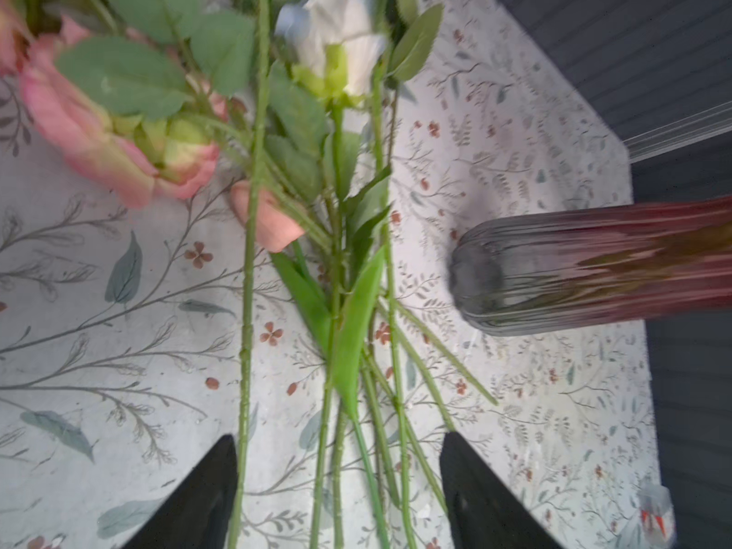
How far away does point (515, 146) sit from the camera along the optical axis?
415 millimetres

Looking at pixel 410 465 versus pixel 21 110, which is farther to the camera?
pixel 410 465

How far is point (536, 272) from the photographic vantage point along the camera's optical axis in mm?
246

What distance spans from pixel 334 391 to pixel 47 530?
15.1 cm

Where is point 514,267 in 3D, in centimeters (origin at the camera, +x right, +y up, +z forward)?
(11.7, 0.5, 25.8)

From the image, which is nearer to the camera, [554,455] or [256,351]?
[256,351]

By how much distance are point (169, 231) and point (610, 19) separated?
67.5cm

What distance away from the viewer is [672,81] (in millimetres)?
603

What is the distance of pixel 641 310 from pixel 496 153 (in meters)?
0.229

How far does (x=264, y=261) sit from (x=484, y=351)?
9.51 inches

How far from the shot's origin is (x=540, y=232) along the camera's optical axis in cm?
25.2

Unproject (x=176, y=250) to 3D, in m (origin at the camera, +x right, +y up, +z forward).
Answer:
(-0.106, 0.012, 0.163)

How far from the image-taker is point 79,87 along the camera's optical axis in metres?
0.104

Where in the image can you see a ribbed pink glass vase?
[612, 266]

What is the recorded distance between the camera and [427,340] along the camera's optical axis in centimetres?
27.7

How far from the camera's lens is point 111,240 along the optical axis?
14.5cm

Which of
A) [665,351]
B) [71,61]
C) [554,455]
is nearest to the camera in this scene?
[71,61]

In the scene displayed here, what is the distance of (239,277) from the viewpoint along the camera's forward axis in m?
0.183
